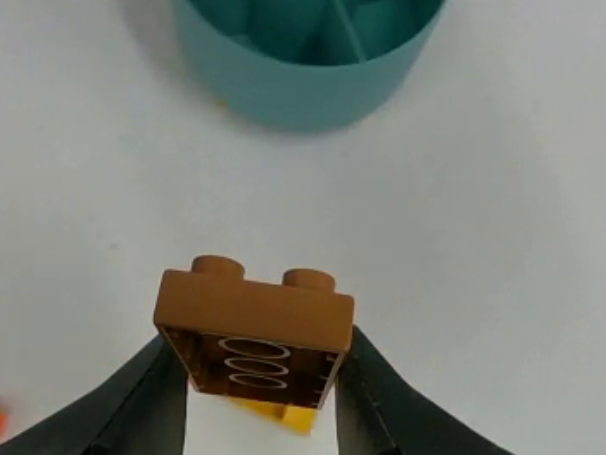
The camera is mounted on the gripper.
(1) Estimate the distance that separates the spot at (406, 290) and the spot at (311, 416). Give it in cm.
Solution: The straight-line distance between the spot at (406, 290) and the spot at (311, 416) is 9.3 cm.
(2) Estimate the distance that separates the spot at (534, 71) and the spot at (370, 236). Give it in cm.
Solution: The straight-line distance between the spot at (534, 71) and the spot at (370, 236) is 16.1 cm.
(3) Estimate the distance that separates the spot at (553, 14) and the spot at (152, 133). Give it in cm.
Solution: The straight-line distance between the spot at (553, 14) and the spot at (152, 133) is 27.8 cm.
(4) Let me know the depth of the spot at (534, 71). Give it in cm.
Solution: The spot at (534, 71) is at a depth of 45.1 cm.
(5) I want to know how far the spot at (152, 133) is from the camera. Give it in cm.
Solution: The scene depth at the spot at (152, 133) is 40.7 cm.
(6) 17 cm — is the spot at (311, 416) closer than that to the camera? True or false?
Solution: False.
